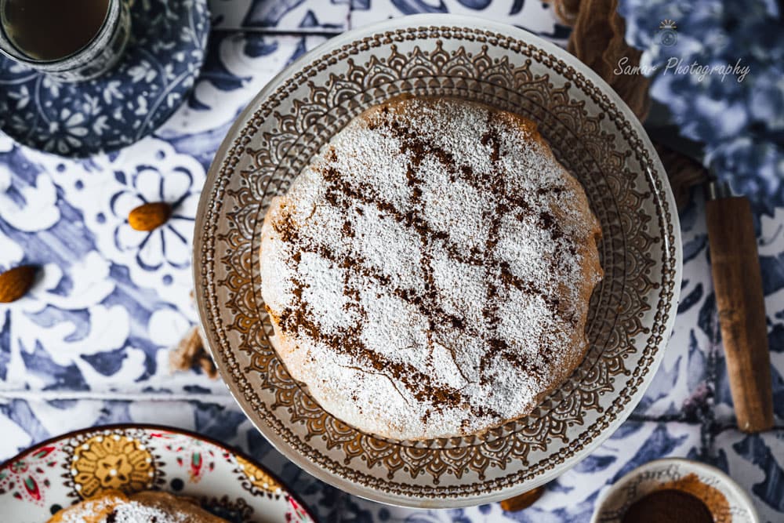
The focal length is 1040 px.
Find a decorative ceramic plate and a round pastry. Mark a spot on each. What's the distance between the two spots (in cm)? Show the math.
Decorative ceramic plate: pixel (574, 144), depth ≈ 56.2 cm
Round pastry: pixel (430, 270), depth ≈ 53.1 cm
Offset across the image ≈ 10.4 cm
Depth offset = 56.2 - 53.1 = 3.1 cm
Straight-line distance = √(offset across the image² + depth offset²) = √(10.4² + 3.1²) = 10.9 cm
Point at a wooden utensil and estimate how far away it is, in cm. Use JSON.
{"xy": [741, 306], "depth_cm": 61.4}
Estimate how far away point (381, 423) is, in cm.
53.9
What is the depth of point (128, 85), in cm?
61.3
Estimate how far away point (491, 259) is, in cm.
53.2
